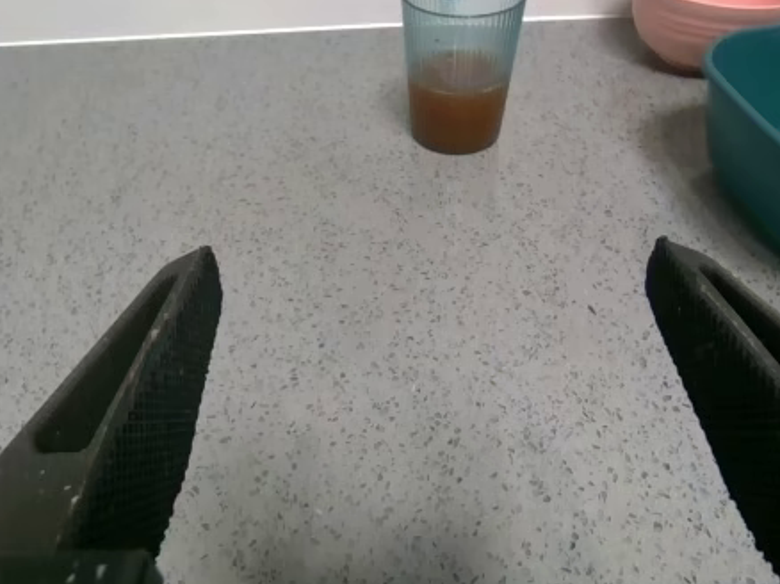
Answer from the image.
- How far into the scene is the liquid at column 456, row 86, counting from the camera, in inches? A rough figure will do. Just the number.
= 16
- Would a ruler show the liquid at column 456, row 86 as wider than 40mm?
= yep
